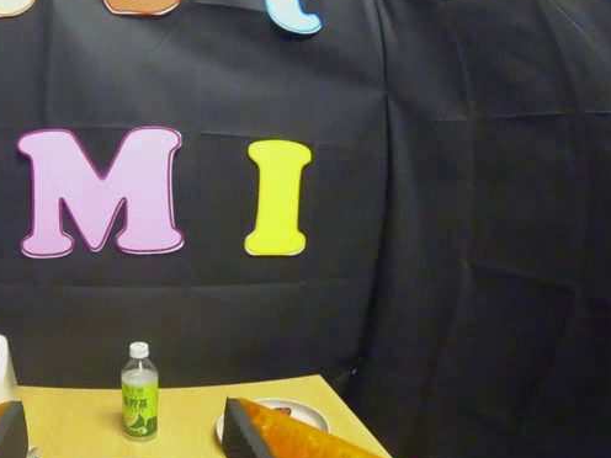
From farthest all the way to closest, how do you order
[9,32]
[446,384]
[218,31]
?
[446,384], [218,31], [9,32]

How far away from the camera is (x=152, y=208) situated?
803 mm

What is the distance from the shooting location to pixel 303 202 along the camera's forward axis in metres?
0.985

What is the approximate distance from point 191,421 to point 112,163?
24.44 inches

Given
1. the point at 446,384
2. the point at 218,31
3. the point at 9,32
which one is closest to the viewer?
the point at 9,32

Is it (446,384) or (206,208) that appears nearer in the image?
(206,208)

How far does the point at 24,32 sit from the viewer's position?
2.059ft

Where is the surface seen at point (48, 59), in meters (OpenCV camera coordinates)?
(-0.502, -0.437, 0.664)

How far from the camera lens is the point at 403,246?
1.086m

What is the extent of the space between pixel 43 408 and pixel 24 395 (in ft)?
0.228

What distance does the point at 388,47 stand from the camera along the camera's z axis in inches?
42.26

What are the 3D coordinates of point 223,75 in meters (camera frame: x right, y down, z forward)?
(-0.160, -0.405, 0.860)

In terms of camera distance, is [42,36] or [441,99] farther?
[441,99]

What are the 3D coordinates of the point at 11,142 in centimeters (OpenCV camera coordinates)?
(-57.6, -22.0, 64.3)

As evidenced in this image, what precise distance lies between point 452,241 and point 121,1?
1024 millimetres

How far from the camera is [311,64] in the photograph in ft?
3.190

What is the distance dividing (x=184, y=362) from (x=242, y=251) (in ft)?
1.083

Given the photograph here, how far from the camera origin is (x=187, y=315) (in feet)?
2.839

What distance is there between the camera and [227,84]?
866mm

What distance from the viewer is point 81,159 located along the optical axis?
72.0 centimetres

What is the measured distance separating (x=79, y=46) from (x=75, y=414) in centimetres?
89.3

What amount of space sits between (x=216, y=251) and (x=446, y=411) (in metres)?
0.786

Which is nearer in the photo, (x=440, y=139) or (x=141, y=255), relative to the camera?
(x=141, y=255)
